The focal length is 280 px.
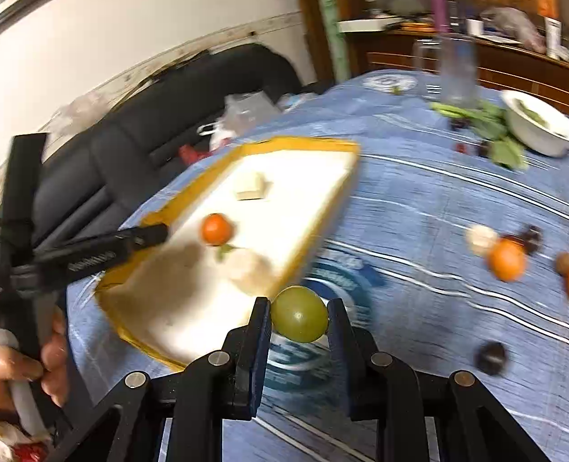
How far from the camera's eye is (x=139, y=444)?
45 mm

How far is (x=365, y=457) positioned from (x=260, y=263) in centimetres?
17.1

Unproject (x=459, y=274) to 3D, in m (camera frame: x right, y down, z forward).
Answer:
(0.146, 0.036, 0.197)

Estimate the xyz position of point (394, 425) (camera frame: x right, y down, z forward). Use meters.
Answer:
(0.026, 0.046, 0.050)

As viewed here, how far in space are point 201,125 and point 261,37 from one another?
2.470ft

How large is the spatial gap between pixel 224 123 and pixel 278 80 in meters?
0.59

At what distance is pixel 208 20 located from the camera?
1073 mm

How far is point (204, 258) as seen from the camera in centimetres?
28.5

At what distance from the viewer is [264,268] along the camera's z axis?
0.780ft

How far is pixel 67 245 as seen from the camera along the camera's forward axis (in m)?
0.13

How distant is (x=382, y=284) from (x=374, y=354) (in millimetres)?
142

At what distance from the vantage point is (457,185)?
268 mm

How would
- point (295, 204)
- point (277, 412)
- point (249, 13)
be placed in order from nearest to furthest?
point (277, 412), point (295, 204), point (249, 13)

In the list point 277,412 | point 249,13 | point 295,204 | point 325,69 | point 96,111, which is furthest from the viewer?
point 325,69

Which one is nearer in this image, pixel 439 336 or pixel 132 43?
pixel 439 336

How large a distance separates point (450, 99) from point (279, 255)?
42.1 centimetres

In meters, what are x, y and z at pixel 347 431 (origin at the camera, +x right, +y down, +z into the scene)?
(0.038, 0.126, 0.137)

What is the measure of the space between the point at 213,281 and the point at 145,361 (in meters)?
0.10

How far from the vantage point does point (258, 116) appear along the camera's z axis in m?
0.77

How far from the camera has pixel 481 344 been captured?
0.495ft

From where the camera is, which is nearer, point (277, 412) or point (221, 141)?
point (277, 412)

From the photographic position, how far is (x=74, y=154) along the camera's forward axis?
77.2 cm
